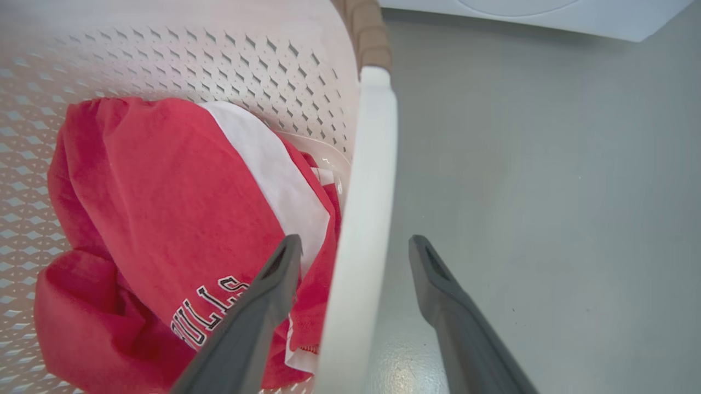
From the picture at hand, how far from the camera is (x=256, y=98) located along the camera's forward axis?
0.18m

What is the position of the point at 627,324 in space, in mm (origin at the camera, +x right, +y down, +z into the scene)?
(201, 77, 188)

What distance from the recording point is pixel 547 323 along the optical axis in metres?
0.20

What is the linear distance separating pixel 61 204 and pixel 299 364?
0.639 feet

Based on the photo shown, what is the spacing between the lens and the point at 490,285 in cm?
20.5

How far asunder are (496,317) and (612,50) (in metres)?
0.24

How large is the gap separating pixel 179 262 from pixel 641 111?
0.35 m

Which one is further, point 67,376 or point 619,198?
point 619,198

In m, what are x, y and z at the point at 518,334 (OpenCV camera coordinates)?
(0.125, 0.086, 0.199)

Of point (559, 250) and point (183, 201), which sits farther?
point (559, 250)

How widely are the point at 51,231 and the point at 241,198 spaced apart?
5.99 inches

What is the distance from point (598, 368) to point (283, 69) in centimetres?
29.2

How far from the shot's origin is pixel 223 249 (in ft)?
0.51

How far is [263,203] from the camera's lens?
0.532 ft

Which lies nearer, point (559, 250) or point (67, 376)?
point (67, 376)

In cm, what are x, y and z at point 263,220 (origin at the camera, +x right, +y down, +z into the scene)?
(-5.1, 0.1, 15.9)

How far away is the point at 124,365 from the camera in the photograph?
146 mm

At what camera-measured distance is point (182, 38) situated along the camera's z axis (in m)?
0.15

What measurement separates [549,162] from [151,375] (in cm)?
30.6

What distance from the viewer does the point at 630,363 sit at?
183mm

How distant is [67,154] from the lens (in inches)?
6.49
